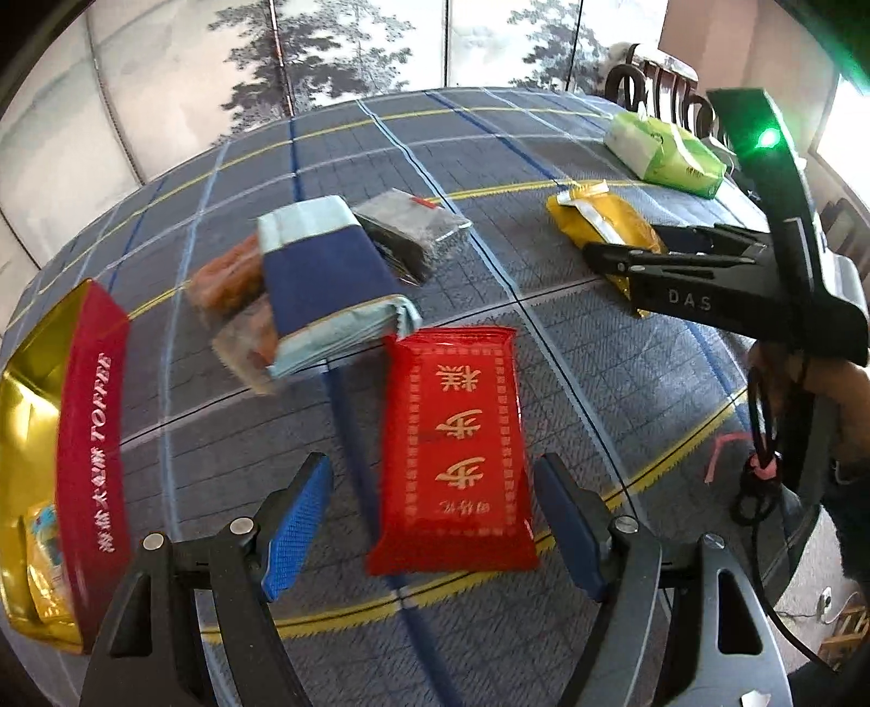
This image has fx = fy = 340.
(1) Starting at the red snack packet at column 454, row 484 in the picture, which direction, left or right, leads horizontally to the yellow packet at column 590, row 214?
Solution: Right.
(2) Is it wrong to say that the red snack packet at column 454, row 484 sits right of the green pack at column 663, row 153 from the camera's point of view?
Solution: Yes.
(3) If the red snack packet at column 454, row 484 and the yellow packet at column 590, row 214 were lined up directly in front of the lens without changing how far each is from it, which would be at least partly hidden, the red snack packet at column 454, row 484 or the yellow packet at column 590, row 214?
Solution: The yellow packet.
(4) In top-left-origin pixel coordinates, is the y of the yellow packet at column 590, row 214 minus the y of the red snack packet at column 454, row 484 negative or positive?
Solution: Negative.
